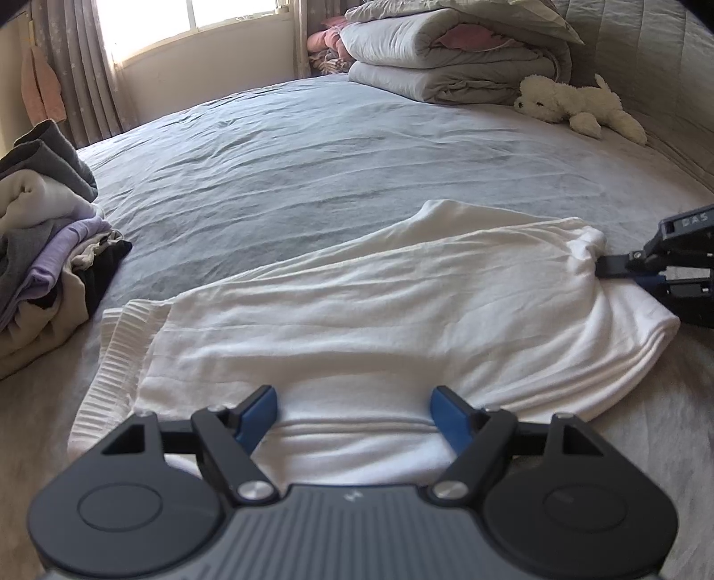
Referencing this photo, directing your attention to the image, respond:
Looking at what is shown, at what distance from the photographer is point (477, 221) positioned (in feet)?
0.777

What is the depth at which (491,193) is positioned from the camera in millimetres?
304

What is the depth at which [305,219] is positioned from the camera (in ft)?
0.924

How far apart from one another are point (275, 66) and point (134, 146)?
1.663m

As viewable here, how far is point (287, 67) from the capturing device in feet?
6.054

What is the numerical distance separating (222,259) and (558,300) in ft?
0.805

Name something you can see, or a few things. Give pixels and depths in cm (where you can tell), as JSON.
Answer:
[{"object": "white plush dog", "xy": [579, 105], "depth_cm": 47.5}, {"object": "white ribbed garment", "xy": [357, 312], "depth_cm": 18.9}, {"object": "grey bed", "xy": [312, 156], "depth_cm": 40.4}, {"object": "window", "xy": [187, 22]}]

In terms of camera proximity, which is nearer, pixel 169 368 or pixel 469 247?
pixel 169 368

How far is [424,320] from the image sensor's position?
182mm

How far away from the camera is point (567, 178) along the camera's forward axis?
0.338m

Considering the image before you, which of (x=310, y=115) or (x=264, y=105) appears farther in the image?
(x=264, y=105)

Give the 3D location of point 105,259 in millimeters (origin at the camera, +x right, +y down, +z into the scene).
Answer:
(-233, -51, 249)

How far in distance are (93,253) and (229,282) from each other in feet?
0.514

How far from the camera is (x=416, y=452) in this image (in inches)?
5.16

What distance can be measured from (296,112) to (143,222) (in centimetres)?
48.5

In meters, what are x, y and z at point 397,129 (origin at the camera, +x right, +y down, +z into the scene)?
(0.071, -0.293, 0.468)

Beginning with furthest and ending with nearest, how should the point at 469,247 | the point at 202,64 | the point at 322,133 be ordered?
the point at 202,64
the point at 322,133
the point at 469,247

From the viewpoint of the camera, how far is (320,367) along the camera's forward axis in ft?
0.541
